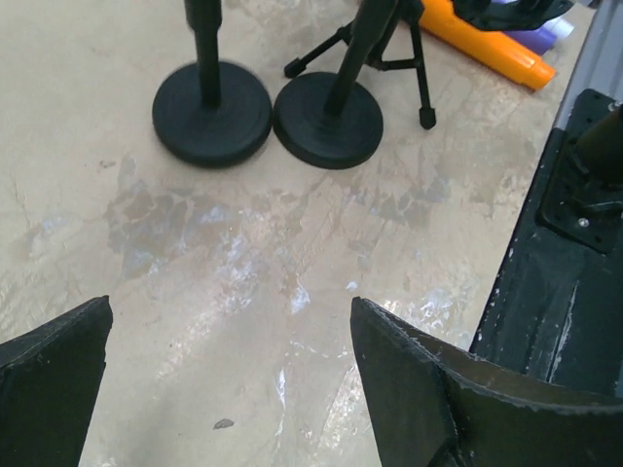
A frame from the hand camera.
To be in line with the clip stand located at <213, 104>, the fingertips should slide 0.03 metres to the left.
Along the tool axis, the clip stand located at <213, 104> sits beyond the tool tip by 0.26 metres.
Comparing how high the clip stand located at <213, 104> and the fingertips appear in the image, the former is higher.
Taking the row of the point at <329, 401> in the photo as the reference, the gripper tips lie above it.
